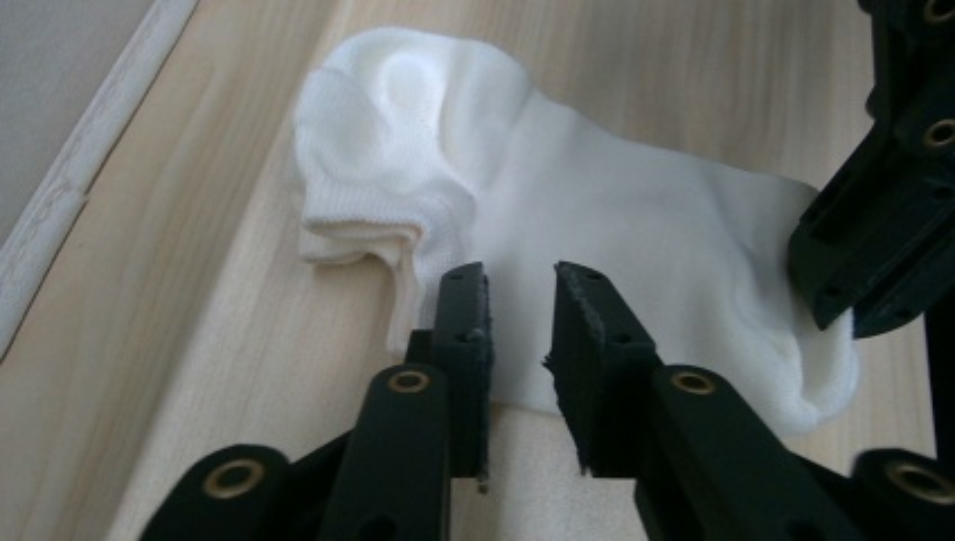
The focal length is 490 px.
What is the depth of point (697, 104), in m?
0.16
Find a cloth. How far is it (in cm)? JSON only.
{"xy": [458, 172], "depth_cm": 11.9}
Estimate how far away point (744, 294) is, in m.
0.11
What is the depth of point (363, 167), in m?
0.10
